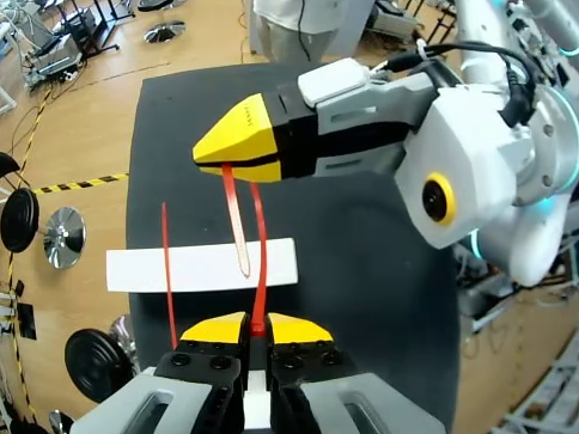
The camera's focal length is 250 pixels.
<question>Let me know the depth of the white block @ (201, 264). In metres, please. Roughly is fine. Tell me briefly.</question>
<answer>Depth: 0.32 m.</answer>
<question>What distance separates the surface at (104, 104) from the camera? In metres, please. Roughly is fine. Answer in a sentence.</question>
<answer>It's 1.31 m away.</answer>
<question>what is distance between the surface at (235, 18) and the white block @ (201, 264)
In metres, please. Roughly is fine. Answer in a sentence.</question>
<answer>I get 2.31 m.</answer>
<question>What's the as-the-crow-flies distance from the surface at (299, 84) to the surface at (347, 129)? In metres, please. Roughly is fine. Answer in a sentence.</question>
<answer>It comes to 0.03 m.</answer>
<question>Can you tell how far the surface at (299, 84) is from the camera? In metres, please. Roughly is fine. Answer in a sentence.</question>
<answer>The depth is 0.11 m.</answer>
<question>Find the distance between the surface at (280, 151) and the surface at (342, 301). In metres, please. Roughly is fine. Tell me briefly.</question>
<answer>Around 0.38 m.</answer>
